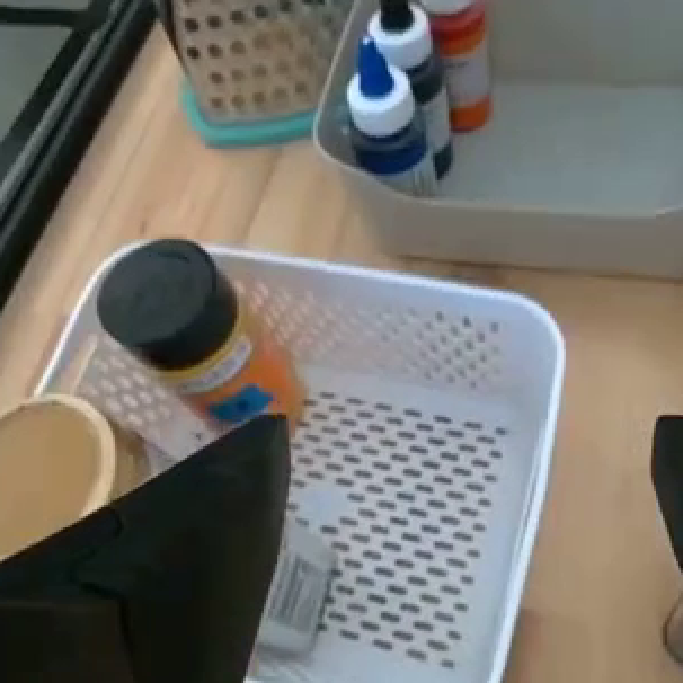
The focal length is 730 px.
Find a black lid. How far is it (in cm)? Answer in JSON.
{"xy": [165, 294], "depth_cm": 25.8}
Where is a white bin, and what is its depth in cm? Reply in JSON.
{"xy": [616, 161], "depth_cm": 39.1}
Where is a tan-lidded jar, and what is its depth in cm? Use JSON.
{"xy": [50, 463], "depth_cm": 23.1}
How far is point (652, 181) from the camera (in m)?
0.381
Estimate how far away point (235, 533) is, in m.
0.083
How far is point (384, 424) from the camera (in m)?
0.338
